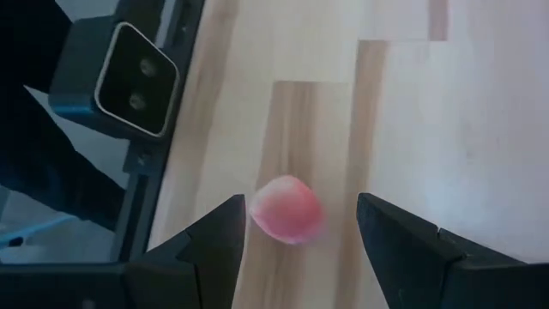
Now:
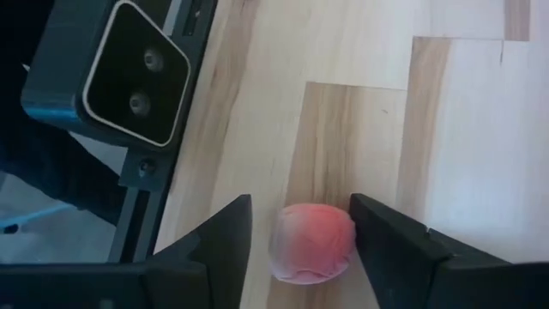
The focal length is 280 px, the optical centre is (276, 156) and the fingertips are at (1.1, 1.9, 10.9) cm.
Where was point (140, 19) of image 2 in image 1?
[137, 36]
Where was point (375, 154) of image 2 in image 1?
[329, 140]
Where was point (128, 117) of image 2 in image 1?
[129, 111]
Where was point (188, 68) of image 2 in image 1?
[176, 73]
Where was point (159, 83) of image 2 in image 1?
[153, 86]
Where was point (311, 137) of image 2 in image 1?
[278, 128]
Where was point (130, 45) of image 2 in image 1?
[129, 57]
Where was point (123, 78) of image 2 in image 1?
[125, 82]
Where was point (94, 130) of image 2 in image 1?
[104, 121]
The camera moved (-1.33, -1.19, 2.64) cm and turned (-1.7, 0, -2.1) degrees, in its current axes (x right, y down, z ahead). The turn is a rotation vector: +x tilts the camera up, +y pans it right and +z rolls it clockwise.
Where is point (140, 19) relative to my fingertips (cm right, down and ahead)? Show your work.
In image 1: (137, 36)
Lens distortion: small
With the camera's turn undone = (137, 36) rotated by (1.7, 0, 2.1) degrees = (140, 21)
Shift in y = 21 - 19 = 2 px, too small to triangulate
Depth by eye ≈ 9.9 cm
Right of the camera = (x - centre x) * depth / focal length = (140 - 276) * 9.9 / 280 = -4.8 cm
Down from the camera = (y - centre y) * depth / focal length = (19 - 156) * 9.9 / 280 = -4.8 cm
Offset = (right, down, depth) - fingertips = (-4.8, -4.8, 9.9) - (1.1, 1.9, 10.9) = (-5.9, -6.7, -1.0) cm
Is that point where the fingertips would close? no
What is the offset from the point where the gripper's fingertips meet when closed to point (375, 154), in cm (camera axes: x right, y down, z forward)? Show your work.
In image 1: (329, 140)
Lens distortion: small
With the camera's turn undone = (329, 140) rotated by (1.7, 0, 2.1) degrees = (330, 134)
Shift in x = 330 - 375 = -45 px
Pixels from centre = 330 - 276 = 54 px
Depth = (focal length * move right - pixels from centre * move ahead) / shift = (280 * (-1.33) - 54 * 2.64) / (-45) = (-372.4 - 142.56) / (-45) = -514.96 / (-45) = 11.4 cm
Right of the camera = (x - centre x) * depth / focal length = (375 - 276) * 11.4 / 280 = 4.0 cm
Down from the camera = (y - centre y) * depth / focal length = (154 - 156) * 11.4 / 280 = -0.1 cm
Offset = (right, down, depth) - fingertips = (4.0, -0.1, 11.4) - (1.1, 1.9, 10.9) = (2.9, -2.0, 0.5) cm
Is that point where the fingertips would close? maybe
